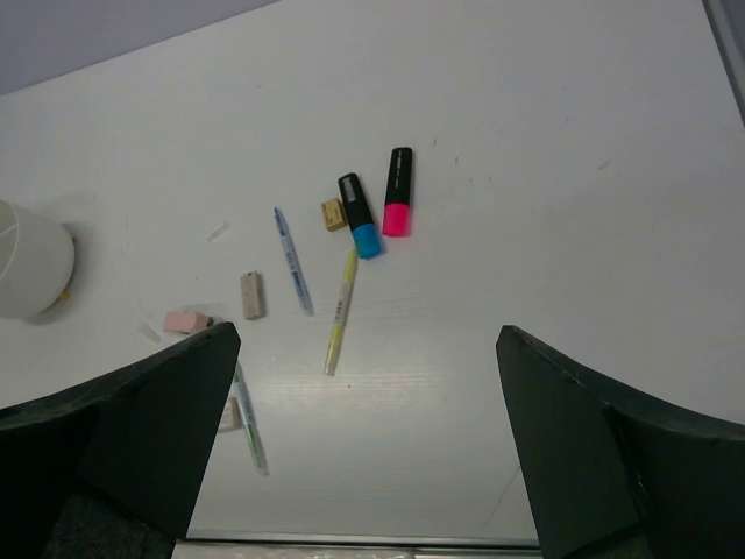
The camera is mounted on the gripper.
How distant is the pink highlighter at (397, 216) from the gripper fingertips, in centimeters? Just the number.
34.7
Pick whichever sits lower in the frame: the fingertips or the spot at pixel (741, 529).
the spot at pixel (741, 529)
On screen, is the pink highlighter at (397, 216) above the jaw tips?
yes
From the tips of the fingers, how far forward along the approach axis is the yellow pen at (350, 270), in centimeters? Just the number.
24.3
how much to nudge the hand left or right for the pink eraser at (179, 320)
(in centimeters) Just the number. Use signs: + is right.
-22.3
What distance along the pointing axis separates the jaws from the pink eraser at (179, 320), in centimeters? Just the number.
20.8
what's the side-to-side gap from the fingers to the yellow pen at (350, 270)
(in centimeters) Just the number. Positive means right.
-3.0
